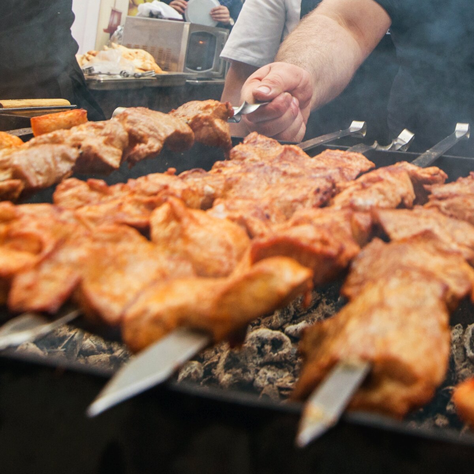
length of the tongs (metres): 0.31
